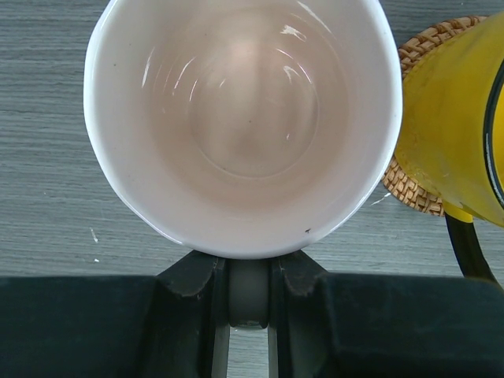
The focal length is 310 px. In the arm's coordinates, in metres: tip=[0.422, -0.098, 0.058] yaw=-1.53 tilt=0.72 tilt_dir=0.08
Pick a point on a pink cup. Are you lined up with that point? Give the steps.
Pink cup: at (240, 118)
Where the gripper would land if lowered straight down: (247, 225)
Offset right in the picture ≈ -0.004 m
Offset up in the picture ≈ 0.051 m
Picture right, in the arm's axes = (cos(yaw), sin(yaw)) = (cos(-1.53), sin(-1.53)) = (0.041, -0.999)
Picture up, in the arm's axes = (-sin(yaw), cos(yaw)) = (0.999, 0.041)
Move = offset right × picture right + offset up × picture up = -0.004 × (0.041, -0.999) + 0.051 × (0.999, 0.041) = (0.051, 0.006) m
Target = tip + move = (0.422, -0.098) + (0.051, 0.006) = (0.473, -0.092) m
Distance to move = √(0.051² + 0.006²) = 0.051 m
Lined up (within 0.02 m)? 0.051 ≥ 0.02, so no
